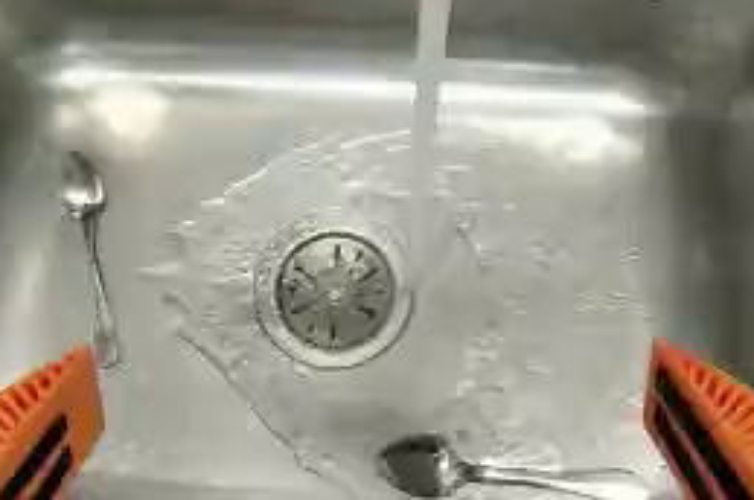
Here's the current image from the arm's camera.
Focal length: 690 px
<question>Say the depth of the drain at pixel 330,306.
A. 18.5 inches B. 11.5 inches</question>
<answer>A</answer>
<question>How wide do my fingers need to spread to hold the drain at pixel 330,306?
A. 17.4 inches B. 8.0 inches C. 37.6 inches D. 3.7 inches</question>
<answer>D</answer>
